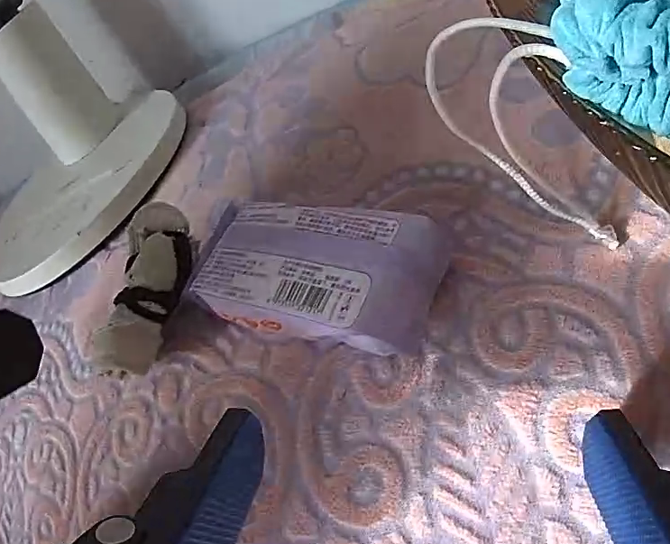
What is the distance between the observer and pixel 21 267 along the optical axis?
268mm

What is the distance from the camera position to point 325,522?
139mm

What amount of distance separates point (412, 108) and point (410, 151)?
0.080 feet

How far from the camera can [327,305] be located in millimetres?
154

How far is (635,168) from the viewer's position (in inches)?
3.33

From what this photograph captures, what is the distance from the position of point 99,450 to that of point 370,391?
0.371ft

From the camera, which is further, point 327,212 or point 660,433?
point 327,212

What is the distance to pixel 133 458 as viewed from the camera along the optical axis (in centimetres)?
18.3

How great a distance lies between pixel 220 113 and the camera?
0.295m

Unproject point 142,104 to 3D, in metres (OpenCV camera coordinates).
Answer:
(-0.127, -0.107, 0.335)

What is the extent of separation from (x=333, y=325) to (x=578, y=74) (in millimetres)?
93

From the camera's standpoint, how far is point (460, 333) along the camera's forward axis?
15.3 centimetres

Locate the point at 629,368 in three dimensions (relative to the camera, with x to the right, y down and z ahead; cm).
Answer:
(7.3, 2.4, 12.3)

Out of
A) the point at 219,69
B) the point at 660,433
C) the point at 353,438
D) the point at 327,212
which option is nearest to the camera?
the point at 660,433

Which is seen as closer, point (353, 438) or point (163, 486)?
point (163, 486)

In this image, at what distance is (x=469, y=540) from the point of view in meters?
0.120

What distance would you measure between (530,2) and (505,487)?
0.123 m
